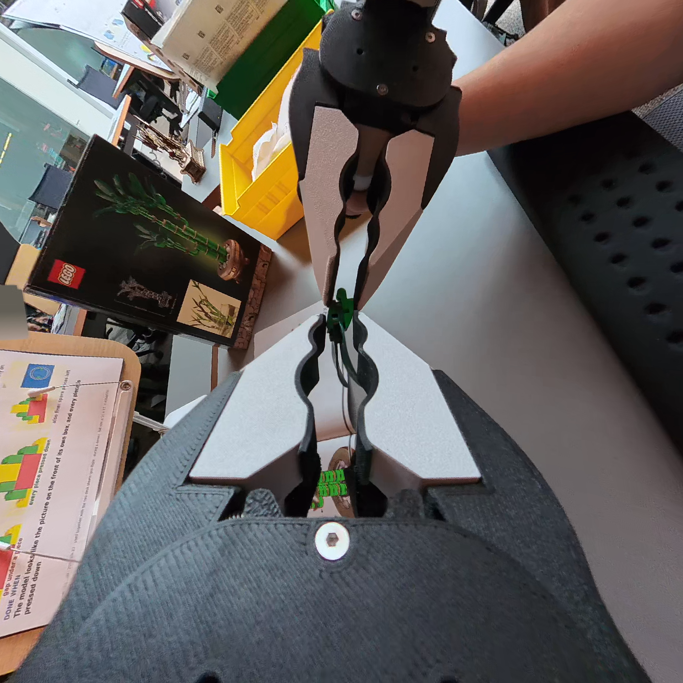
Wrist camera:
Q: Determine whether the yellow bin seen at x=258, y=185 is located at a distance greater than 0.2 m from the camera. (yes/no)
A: Yes
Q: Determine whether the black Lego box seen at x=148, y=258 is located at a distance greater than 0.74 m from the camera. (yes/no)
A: No
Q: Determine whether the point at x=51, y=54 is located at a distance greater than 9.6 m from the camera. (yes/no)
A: No
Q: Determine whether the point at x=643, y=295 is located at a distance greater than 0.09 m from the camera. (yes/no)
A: Yes
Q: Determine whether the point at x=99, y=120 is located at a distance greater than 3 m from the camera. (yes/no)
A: Yes
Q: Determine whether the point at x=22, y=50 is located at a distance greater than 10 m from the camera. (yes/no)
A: No
